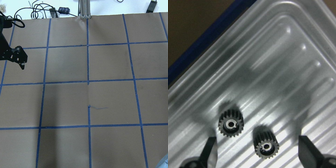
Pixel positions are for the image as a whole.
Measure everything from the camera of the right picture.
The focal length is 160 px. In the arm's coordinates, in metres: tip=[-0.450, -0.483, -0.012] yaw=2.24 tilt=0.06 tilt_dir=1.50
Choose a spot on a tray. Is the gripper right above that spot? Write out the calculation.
Tray: at (289, 67)
Going straight down, the gripper lands at: (257, 142)
Offset right in the picture ≈ 0.027 m
Offset up in the picture ≈ 0.074 m
Picture right, in the arm's axes = (cos(yaw), sin(yaw)) = (cos(2.24), sin(2.24)) = (-0.620, 0.784)
Picture up, in the arm's axes = (-sin(yaw), cos(yaw)) = (-0.784, -0.620)
Move = offset right * picture right + offset up * picture up = 0.027 * (-0.620, 0.784) + 0.074 * (-0.784, -0.620) = (-0.075, -0.025) m
New position = tip + move = (-0.450, -0.483) + (-0.075, -0.025) = (-0.525, -0.508) m
Length of the move = sqrt((-0.075)^2 + (-0.025)^2) = 0.079 m
Lined up (within 0.02 m)? 0.079 >= 0.02, so no
